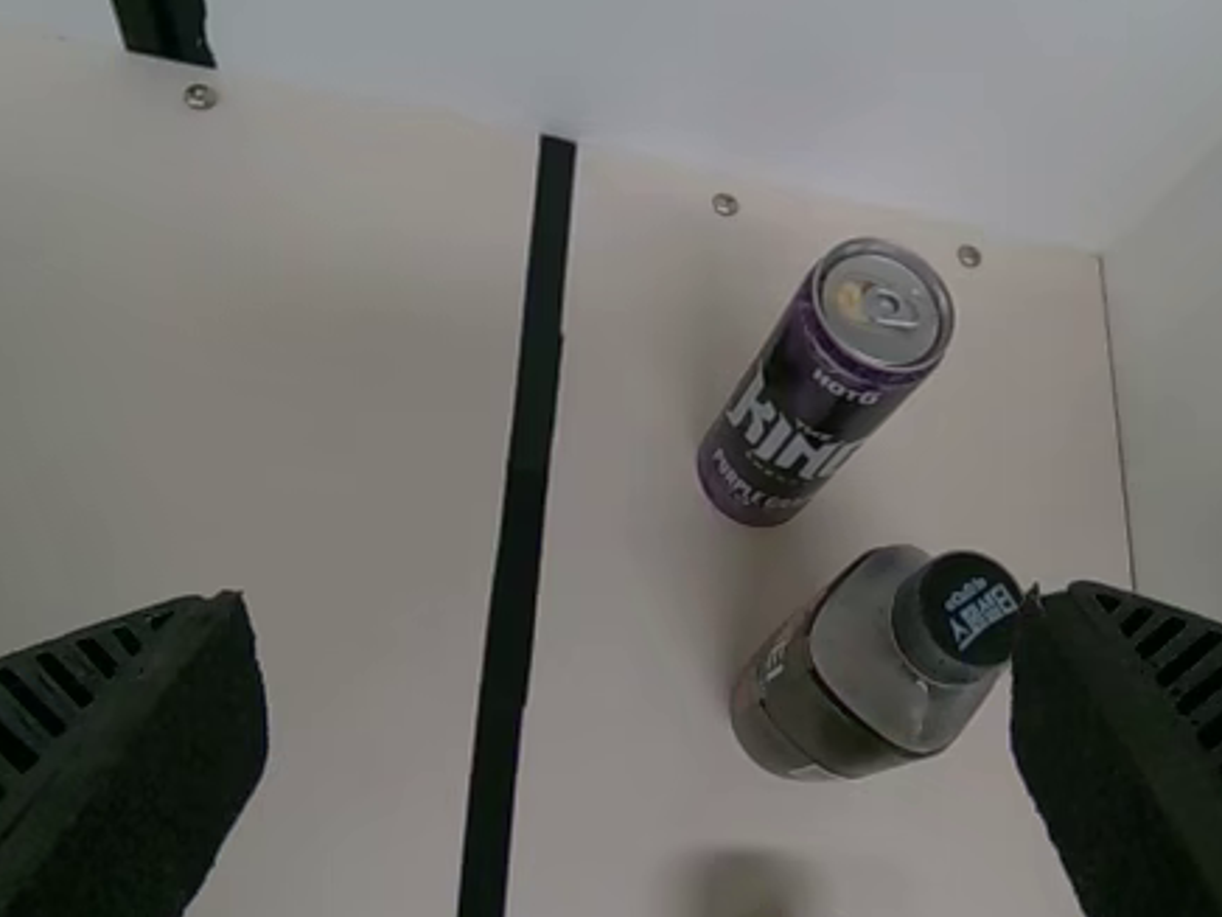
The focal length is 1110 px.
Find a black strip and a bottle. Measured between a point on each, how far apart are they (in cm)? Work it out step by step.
Black strip: pixel (505, 607), depth ≈ 47.3 cm
Bottle: pixel (828, 691), depth ≈ 37.7 cm
Difference in the image plane ≈ 13.0 cm
Depth difference = 47.3 - 37.7 = 9.6 cm
Total distance = √(difference in the image plane² + depth difference²) = √(13.0² + 9.6²) = 16.2 cm
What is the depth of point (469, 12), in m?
0.488
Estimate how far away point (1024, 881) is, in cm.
49.7
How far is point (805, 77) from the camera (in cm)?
52.0
